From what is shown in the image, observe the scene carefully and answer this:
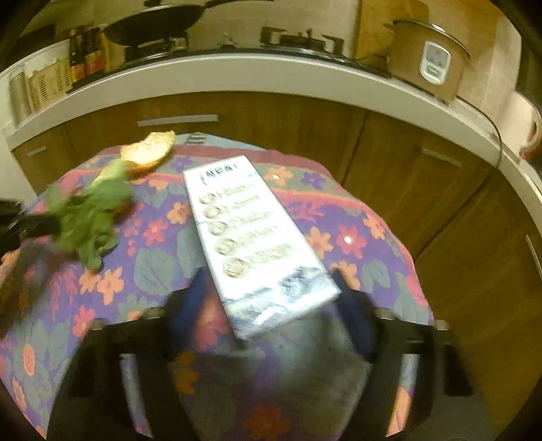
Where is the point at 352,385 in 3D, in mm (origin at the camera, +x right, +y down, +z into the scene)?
(50, 101, 91)

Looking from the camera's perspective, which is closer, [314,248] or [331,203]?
[314,248]

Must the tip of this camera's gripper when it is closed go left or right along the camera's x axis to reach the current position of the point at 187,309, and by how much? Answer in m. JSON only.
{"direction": "left", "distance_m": 0.039}

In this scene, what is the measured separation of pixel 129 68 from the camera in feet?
0.812

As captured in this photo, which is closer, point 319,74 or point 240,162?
point 240,162

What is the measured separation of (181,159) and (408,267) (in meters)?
0.265

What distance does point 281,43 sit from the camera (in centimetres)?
39.8

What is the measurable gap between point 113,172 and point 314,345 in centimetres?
22.4

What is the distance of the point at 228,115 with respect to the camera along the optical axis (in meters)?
0.280

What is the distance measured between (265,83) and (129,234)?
24.2cm

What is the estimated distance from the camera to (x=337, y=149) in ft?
1.074

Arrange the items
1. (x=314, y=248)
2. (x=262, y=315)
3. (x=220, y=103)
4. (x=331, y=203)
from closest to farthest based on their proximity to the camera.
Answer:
(x=262, y=315)
(x=314, y=248)
(x=331, y=203)
(x=220, y=103)

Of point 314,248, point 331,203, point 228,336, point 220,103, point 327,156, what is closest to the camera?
point 228,336

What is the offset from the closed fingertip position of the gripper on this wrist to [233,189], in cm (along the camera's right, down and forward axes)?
(-2.7, -5.8, 1.1)

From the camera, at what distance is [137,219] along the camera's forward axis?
166 millimetres

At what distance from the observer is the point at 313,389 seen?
91 millimetres

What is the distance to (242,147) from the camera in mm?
250

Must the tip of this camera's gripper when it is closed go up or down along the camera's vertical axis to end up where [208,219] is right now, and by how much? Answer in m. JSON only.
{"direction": "up", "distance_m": 0.037}

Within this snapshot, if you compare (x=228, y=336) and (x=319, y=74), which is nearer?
(x=228, y=336)

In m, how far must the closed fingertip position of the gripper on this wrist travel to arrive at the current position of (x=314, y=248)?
0.045

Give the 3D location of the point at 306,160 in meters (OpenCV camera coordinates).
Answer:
(0.040, -0.069, 0.231)

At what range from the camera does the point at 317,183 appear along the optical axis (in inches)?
8.13

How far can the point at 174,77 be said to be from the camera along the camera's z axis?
217mm

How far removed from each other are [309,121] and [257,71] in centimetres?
11.1

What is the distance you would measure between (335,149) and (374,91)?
0.122 metres

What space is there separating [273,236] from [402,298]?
0.111 meters

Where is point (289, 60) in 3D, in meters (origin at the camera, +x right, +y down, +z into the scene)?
(0.024, -0.206, 0.210)
